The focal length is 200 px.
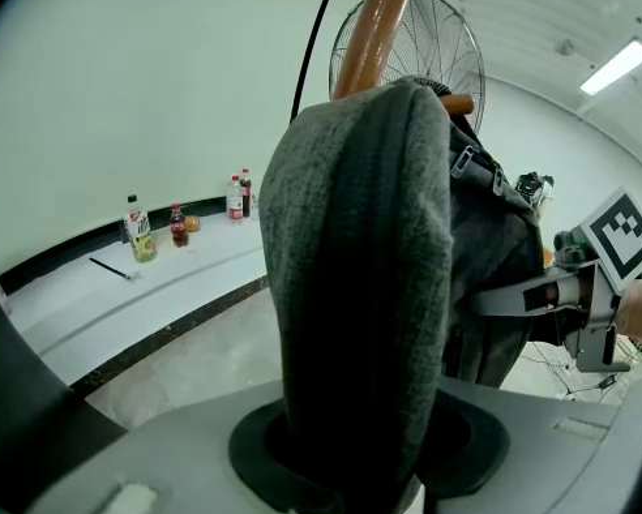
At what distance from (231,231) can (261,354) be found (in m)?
0.578

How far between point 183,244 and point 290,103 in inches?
35.36

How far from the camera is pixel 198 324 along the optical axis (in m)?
0.885

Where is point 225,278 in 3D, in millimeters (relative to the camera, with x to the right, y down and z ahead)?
(-466, 97, 934)

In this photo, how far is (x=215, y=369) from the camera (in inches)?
28.10

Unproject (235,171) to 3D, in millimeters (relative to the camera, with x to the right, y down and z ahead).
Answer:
(-437, -430, 959)

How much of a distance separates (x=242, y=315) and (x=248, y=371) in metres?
0.318

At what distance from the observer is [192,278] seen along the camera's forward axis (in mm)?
792

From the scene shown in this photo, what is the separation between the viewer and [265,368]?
0.765 metres

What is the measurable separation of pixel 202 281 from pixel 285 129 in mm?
897

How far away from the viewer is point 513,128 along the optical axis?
1834 mm

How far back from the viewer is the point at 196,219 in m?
0.858

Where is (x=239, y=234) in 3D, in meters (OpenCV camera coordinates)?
(-0.387, -0.110, 0.932)

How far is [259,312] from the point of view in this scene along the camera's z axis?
102.5 cm

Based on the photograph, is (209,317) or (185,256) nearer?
(185,256)

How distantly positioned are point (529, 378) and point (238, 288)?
1.754 meters

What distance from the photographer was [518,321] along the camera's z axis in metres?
0.138

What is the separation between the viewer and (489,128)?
1978 mm

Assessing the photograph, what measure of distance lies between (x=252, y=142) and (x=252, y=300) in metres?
0.832
